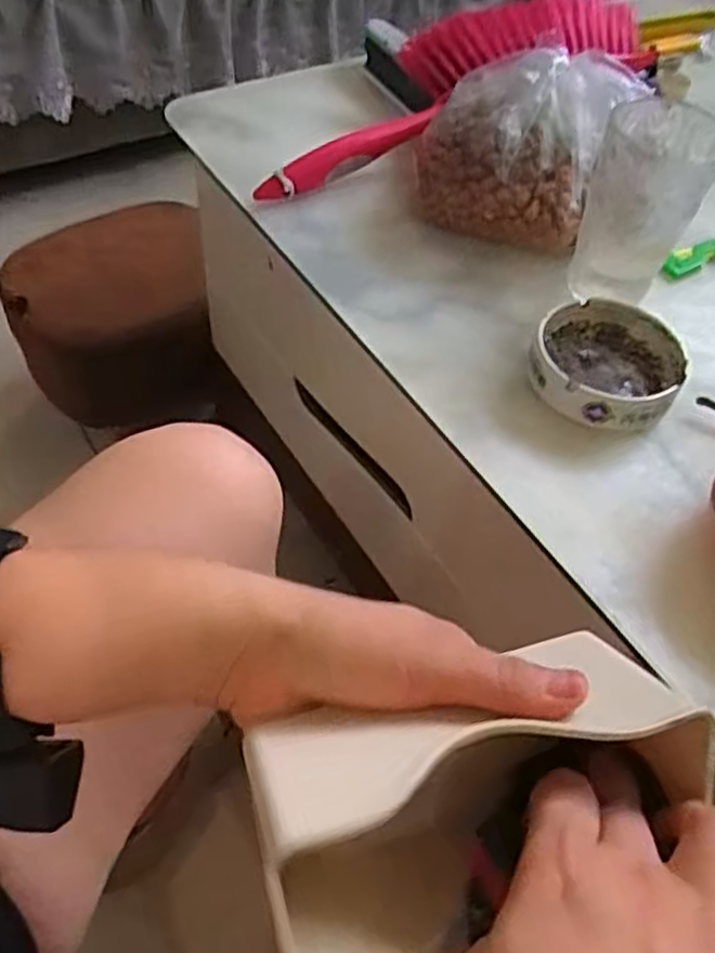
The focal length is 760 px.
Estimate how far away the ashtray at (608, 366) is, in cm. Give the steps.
Edge pixels: (528, 365), (689, 365)
True size: about 10.9 cm
Apparent size = 689 - 528 = 161 px
Depth = focal length * true size / apparent size = 760 * 10.9 / 161 = 51.5 cm
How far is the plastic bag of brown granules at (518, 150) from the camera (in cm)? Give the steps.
Edge pixels: (562, 48), (464, 236)
True size: about 16.7 cm
Apparent size = sqrt((562 - 464)^2 + (236 - 48)^2) = 212 px
Depth = focal length * true size / apparent size = 760 * 16.7 / 212 = 59.9 cm
